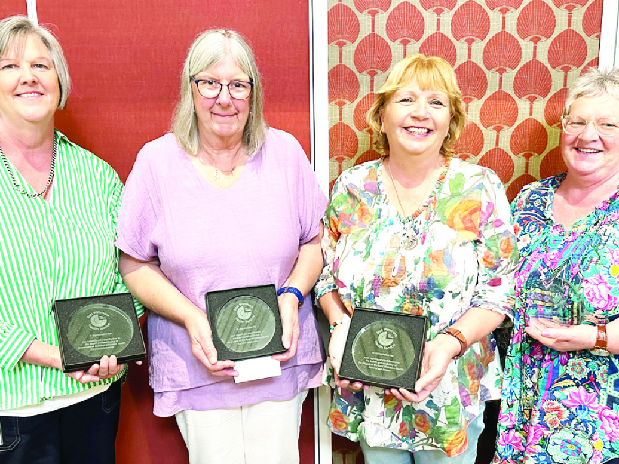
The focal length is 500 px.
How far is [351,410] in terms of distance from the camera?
169 cm

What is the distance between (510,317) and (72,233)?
1.41 meters

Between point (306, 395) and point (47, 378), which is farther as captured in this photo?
point (306, 395)

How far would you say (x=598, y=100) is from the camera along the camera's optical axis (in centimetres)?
161

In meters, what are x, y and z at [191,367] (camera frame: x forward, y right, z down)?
(1.66, -0.39, 0.45)

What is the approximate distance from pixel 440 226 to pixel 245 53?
0.81 metres

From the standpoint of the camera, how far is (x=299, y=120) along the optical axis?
205 cm

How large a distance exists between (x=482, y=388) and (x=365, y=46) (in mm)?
1333

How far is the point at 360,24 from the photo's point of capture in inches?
77.2

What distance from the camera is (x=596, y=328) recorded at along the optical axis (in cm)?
152

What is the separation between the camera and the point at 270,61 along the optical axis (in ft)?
6.58

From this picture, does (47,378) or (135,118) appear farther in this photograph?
(135,118)

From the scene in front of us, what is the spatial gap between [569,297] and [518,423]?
0.49 m

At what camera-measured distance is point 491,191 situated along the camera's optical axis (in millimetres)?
1567

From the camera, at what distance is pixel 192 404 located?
168 cm

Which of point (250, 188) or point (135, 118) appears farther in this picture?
point (135, 118)

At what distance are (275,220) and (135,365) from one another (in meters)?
1.03

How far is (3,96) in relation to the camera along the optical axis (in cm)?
149

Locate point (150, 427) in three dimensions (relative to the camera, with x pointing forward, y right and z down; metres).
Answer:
(2.21, -0.70, 0.86)

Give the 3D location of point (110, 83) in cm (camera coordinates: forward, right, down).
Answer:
(200, -79, -59)

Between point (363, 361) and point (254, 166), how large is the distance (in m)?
0.72
